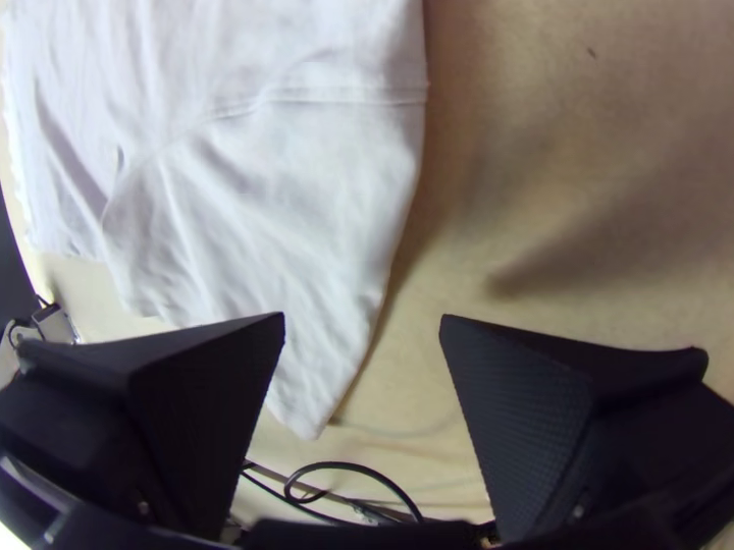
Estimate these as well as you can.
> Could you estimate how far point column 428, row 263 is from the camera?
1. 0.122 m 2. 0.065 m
1
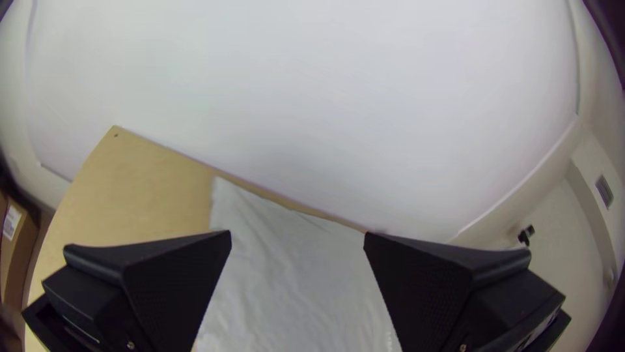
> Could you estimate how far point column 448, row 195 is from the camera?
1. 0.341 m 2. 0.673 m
2
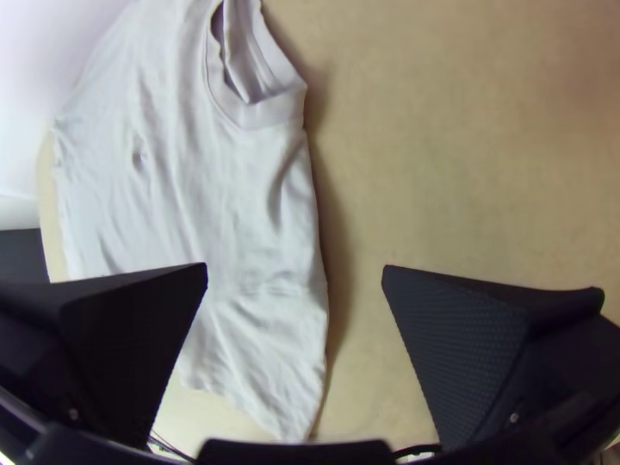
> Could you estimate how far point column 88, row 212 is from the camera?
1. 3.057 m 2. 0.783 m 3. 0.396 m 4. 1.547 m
3
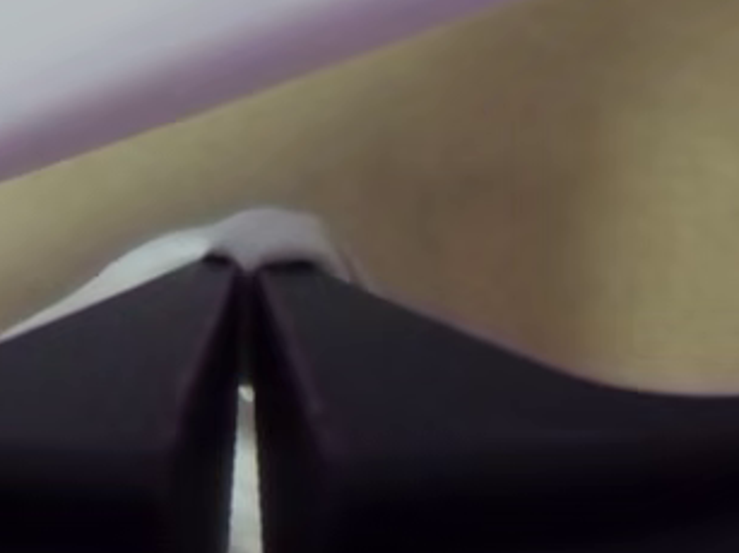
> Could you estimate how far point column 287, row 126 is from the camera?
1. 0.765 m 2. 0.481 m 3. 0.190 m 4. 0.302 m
3
